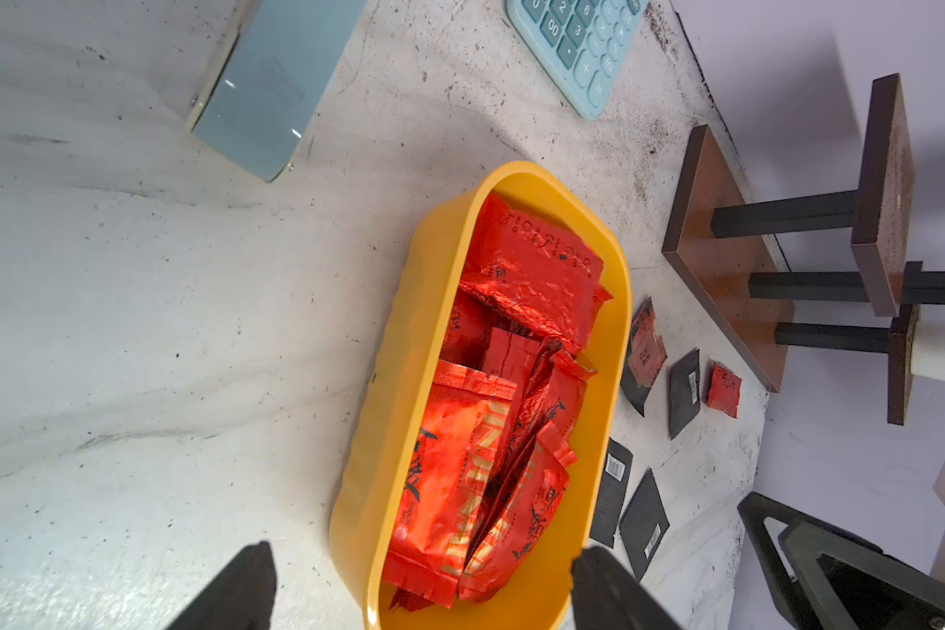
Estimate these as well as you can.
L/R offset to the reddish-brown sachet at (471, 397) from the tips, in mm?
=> right: 20 millimetres
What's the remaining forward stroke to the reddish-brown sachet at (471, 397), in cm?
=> 11.2 centimetres
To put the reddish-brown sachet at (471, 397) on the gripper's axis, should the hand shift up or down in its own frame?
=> down
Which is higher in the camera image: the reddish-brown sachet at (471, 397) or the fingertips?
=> the reddish-brown sachet at (471, 397)
